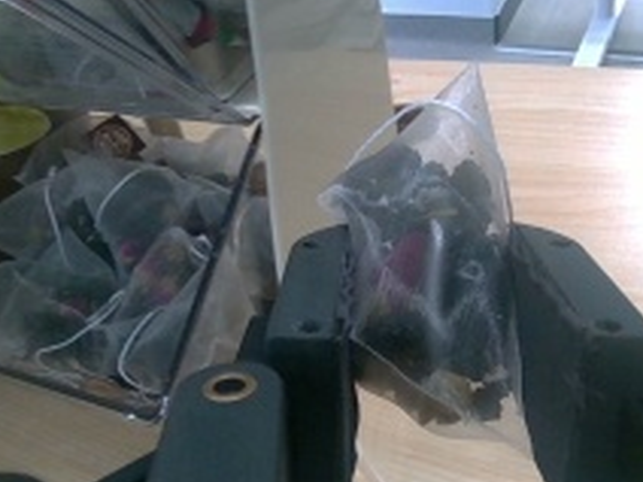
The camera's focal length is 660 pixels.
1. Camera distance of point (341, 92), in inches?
9.4 in
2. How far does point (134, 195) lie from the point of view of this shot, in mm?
260 mm
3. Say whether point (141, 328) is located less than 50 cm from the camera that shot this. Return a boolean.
true
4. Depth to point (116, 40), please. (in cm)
17.4 cm
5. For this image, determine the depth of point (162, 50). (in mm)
175 mm
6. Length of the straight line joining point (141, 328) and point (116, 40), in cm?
9.8 cm
